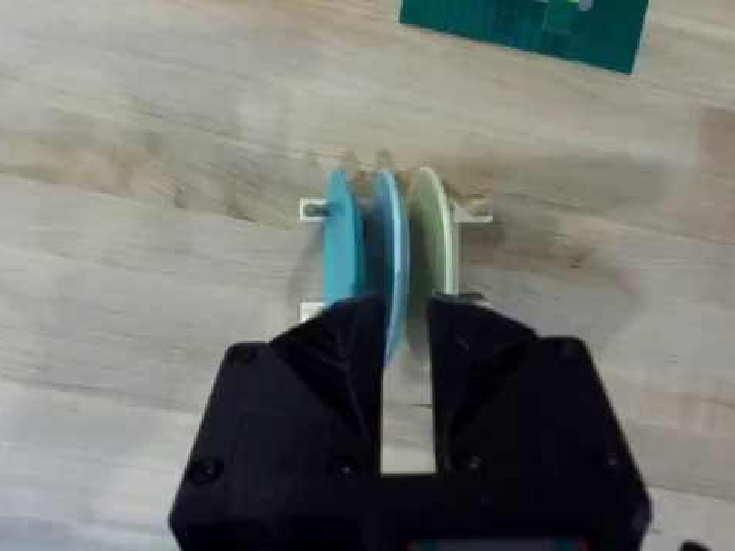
Q: What's the distance to the rack at (314, 210) from the camera position? Use centimeters. Digits only.
A: 35.7
Q: From the camera, how far is the surface at (80, 400)? Use centimeters. Digits only.
A: 39.2
Q: Camera-to-surface at (216, 207) range? Use centimeters. Digits only.
A: 37.9
Q: Let me know the depth of the surface at (411, 86). Use centimeters. Digits only.
A: 37.0
